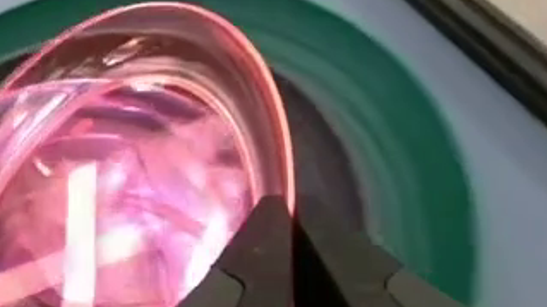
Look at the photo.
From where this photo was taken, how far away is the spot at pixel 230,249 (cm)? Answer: 8.3 centimeters
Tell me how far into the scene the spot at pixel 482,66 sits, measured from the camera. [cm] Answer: 28.9 centimeters
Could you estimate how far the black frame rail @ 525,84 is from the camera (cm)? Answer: 27.4 centimeters
